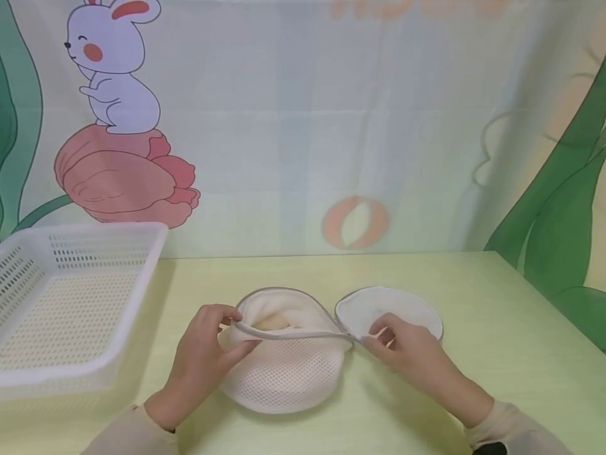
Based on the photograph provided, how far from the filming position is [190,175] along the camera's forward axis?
0.58m

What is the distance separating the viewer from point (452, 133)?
0.59m

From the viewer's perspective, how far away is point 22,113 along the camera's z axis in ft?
1.64

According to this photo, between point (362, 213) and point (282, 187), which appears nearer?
point (282, 187)

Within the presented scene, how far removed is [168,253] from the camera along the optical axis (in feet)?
2.26

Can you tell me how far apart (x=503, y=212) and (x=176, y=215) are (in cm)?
67.9

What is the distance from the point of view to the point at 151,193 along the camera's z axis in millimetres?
600

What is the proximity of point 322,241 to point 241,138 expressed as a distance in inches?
11.42

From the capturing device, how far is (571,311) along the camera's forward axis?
22.55 inches

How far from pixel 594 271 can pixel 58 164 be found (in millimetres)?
887

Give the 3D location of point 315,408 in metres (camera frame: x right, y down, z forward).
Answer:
(0.017, 0.259, 0.421)

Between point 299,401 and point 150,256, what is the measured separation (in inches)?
12.86

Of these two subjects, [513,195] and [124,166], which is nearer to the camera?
[124,166]

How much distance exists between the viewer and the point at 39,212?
60.6cm

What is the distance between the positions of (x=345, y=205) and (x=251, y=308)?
315 millimetres

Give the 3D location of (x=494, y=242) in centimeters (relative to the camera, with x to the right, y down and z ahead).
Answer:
(44.5, 4.0, 76.2)

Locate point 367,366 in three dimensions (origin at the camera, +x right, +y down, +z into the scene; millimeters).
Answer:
(94, 225, 475)

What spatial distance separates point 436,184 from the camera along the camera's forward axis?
65.0 centimetres

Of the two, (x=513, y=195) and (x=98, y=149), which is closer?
(x=98, y=149)

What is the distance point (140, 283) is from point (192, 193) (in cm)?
21.5

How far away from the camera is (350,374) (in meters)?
0.47
